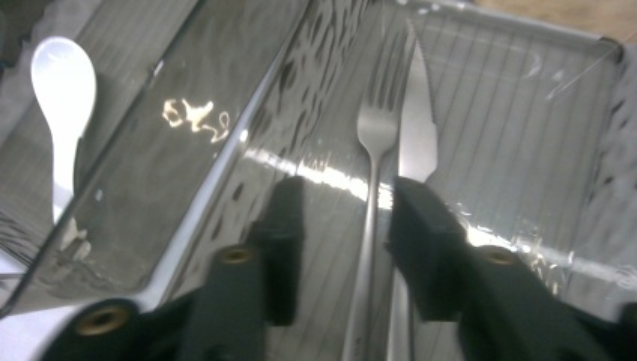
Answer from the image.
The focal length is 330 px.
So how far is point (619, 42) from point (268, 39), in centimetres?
20.0 centimetres
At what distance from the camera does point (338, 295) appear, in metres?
0.173 metres
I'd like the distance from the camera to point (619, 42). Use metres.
0.182 metres
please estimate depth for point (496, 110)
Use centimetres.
18.8 centimetres
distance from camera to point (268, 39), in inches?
7.7 inches
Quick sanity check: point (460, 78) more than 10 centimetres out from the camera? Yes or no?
Yes
